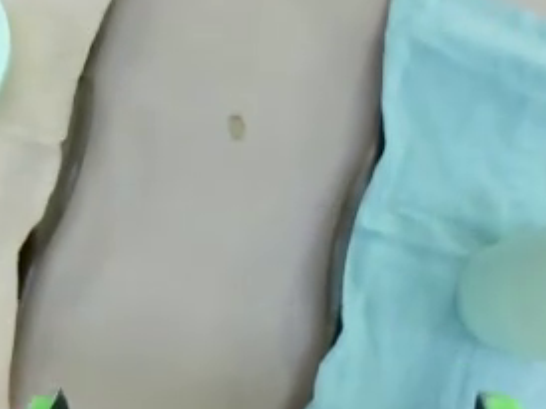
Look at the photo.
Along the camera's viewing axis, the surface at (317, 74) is 45.6 centimetres out.
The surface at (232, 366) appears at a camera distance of 42.8 centimetres.
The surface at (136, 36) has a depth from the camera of 44.7 centimetres.
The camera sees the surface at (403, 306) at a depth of 43.1 centimetres.
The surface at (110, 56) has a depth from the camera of 44.3 centimetres.
